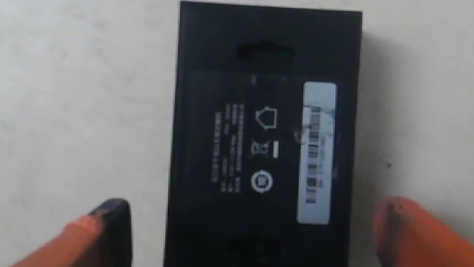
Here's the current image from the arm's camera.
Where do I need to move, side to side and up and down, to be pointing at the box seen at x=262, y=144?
0.1 centimeters right and 2.0 centimeters up.
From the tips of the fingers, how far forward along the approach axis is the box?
Estimated 1.2 centimeters.
